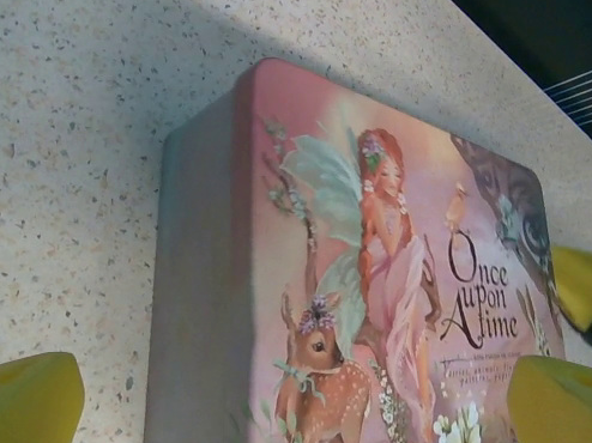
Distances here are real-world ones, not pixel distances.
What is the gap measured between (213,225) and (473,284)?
5.65 inches

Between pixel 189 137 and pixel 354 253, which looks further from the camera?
pixel 189 137

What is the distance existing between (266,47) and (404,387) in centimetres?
21.9

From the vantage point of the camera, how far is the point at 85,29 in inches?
8.80

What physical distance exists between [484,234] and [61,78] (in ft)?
0.762

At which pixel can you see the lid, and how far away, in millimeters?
(385, 316), 197 millimeters

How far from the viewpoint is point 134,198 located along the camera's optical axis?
225 mm

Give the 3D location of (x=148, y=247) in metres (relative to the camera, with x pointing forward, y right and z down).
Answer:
(0.225, -0.072, 0.012)

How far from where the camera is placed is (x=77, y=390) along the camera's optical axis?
0.093m

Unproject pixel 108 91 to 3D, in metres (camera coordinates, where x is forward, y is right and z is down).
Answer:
(0.225, -0.092, -0.064)

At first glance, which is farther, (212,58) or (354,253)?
(212,58)

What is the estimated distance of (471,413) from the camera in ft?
0.735

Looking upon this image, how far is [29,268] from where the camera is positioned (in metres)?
0.190

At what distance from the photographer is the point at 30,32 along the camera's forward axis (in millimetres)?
206

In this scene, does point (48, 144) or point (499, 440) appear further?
point (499, 440)

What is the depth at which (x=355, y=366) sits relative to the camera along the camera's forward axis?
0.181m

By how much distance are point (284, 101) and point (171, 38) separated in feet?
0.365

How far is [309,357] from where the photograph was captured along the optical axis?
167 millimetres
